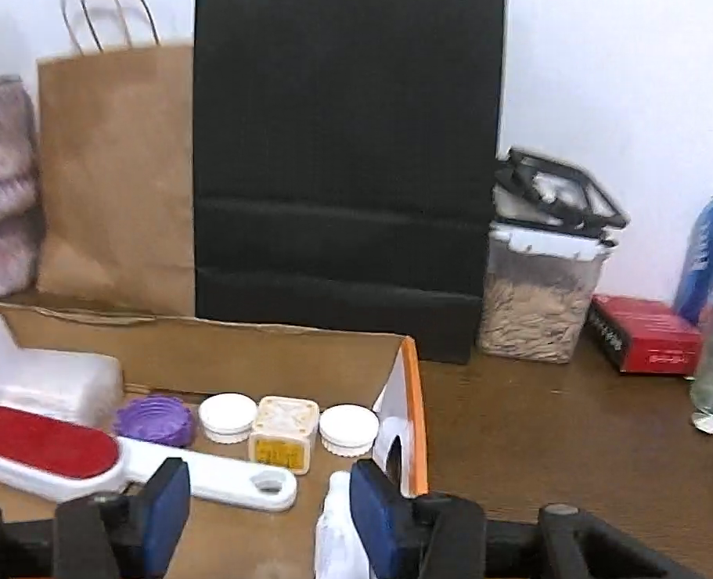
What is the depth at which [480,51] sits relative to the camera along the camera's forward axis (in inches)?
16.48

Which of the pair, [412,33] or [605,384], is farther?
[605,384]

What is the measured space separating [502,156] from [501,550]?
1.674ft

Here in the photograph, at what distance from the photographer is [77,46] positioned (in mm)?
553

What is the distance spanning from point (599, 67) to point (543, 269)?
216 millimetres

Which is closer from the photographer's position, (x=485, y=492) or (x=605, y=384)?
(x=485, y=492)

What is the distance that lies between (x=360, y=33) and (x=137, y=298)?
0.339m

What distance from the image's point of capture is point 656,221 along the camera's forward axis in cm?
56.4

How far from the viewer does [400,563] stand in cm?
8.9

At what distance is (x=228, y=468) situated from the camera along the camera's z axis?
336 mm

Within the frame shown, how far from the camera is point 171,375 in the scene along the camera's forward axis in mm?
428

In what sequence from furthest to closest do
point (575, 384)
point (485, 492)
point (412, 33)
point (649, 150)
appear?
point (649, 150) → point (575, 384) → point (412, 33) → point (485, 492)

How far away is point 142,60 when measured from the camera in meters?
0.504

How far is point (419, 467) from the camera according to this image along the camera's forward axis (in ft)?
0.915

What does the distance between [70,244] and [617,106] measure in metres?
0.593

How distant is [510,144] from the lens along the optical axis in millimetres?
555

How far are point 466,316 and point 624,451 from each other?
17.8 centimetres

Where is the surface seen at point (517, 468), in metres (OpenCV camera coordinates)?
(0.118, 0.124, 0.392)

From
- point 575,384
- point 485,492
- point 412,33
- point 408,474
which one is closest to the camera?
point 408,474

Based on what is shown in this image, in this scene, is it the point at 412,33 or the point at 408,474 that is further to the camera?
the point at 412,33

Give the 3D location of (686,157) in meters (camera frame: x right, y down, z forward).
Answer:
(0.350, -0.142, 0.530)

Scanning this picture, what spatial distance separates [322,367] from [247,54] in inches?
10.21

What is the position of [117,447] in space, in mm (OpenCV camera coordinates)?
(-148, 99, 334)
